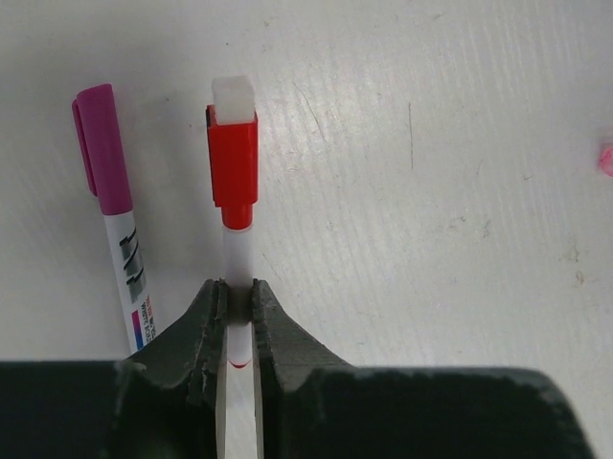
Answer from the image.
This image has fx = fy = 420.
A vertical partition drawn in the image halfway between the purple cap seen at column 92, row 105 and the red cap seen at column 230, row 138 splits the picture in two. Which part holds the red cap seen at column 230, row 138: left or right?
Right.
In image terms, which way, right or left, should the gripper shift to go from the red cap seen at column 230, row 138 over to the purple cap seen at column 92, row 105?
Left.
